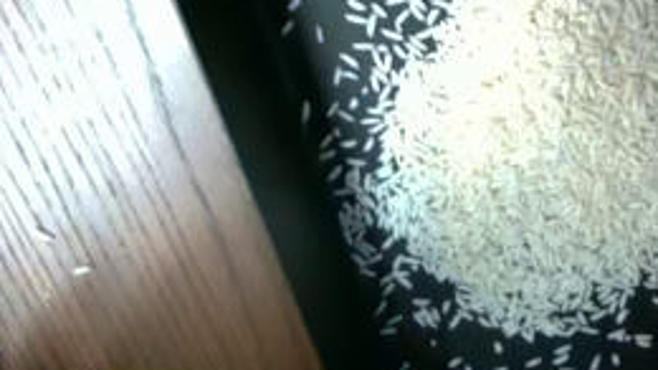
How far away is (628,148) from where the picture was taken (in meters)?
0.255

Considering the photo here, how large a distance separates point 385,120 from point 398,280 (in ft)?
0.195

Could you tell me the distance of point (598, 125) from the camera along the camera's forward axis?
253mm

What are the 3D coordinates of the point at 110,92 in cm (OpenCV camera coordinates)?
(-7.0, -3.0, 27.9)

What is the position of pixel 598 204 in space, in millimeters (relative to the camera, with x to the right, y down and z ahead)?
(90, 6, 265)

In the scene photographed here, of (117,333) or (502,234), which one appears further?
(117,333)

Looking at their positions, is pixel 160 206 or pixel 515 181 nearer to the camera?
pixel 515 181

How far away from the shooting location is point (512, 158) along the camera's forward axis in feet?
0.861

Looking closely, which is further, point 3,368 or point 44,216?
point 3,368

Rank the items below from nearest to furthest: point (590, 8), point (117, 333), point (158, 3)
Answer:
point (590, 8), point (158, 3), point (117, 333)

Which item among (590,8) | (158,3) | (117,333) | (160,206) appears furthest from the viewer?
(117,333)

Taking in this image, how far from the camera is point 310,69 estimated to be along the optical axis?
261 mm

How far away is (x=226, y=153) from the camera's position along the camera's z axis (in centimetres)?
28.2

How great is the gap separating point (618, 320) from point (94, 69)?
197 mm

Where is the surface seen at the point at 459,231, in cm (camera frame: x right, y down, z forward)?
(4.5, 1.6, 27.7)

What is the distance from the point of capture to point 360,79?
0.259m

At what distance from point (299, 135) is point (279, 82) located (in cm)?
1.9

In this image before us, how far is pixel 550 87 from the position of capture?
250mm

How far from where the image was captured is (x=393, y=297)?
0.958 ft

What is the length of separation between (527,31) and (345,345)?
0.122 m

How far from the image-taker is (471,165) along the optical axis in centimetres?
26.6

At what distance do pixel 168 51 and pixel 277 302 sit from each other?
0.097m

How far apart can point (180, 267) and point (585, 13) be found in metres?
0.166
